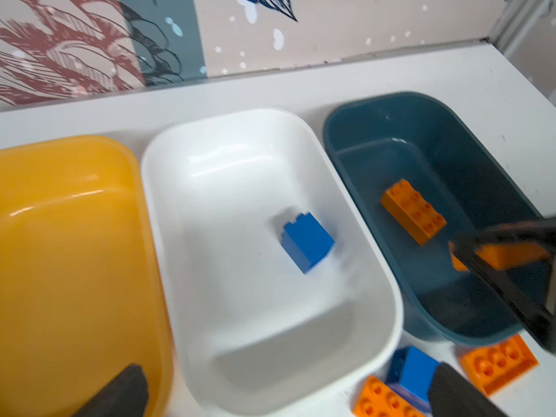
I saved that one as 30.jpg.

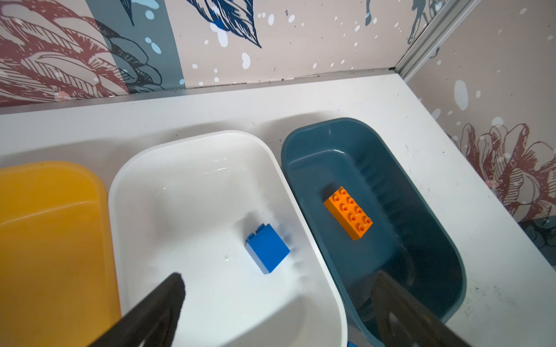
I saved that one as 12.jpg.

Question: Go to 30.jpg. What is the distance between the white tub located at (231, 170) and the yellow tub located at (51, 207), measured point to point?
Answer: 180 mm

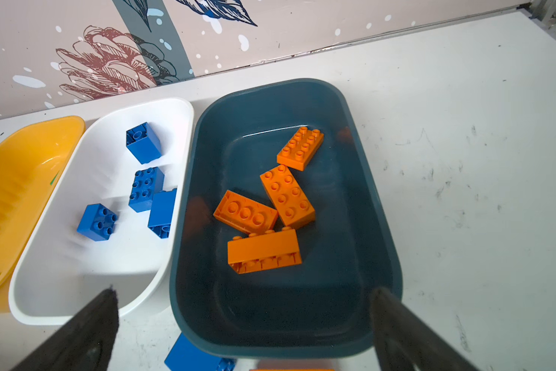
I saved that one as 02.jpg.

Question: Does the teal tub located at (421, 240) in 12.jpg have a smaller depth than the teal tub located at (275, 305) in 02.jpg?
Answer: No

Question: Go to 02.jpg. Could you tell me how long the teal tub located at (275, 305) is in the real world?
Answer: 243 mm

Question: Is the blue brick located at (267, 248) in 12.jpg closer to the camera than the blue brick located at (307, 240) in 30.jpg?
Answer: Yes

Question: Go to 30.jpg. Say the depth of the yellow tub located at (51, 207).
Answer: 289 mm

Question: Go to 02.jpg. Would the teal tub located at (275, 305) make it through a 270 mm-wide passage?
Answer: Yes

